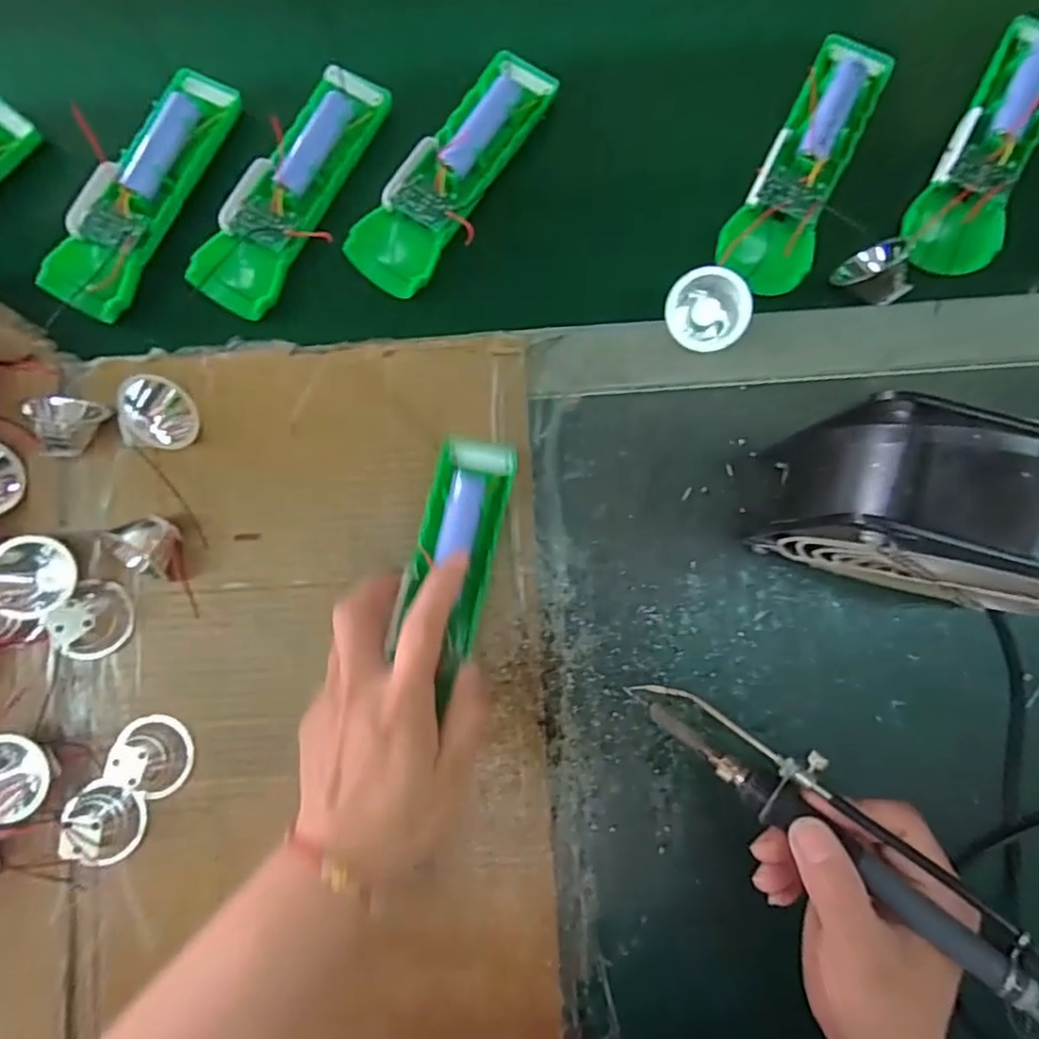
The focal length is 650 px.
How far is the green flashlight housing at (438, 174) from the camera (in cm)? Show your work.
Edges: (539, 69), (372, 283)
Actual size: about 16.1 cm
Size in the image = sqrt((539 - 372)^2 + (283 - 69)^2) = 271 px
Depth = focal length * actual size / size in the image = 650 * 16.1 / 271 = 38.6 cm
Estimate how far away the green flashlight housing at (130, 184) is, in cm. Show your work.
Edges: (206, 76), (73, 310)
Actual size: about 16.1 cm
Size in the image = sqrt((206 - 73)^2 + (310 - 76)^2) = 269 px
Depth = focal length * actual size / size in the image = 650 * 16.1 / 269 = 38.9 cm
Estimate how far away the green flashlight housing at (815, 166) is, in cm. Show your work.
Edges: (858, 42), (754, 296)
Actual size: about 15.6 cm
Size in the image = sqrt((858 - 754)^2 + (296 - 42)^2) = 274 px
Depth = focal length * actual size / size in the image = 650 * 15.6 / 274 = 37.0 cm
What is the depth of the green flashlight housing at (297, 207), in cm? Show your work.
Edges: (367, 79), (215, 303)
Actual size: about 16.0 cm
Size in the image = sqrt((367 - 215)^2 + (303 - 79)^2) = 271 px
Depth = focal length * actual size / size in the image = 650 * 16.0 / 271 = 38.4 cm
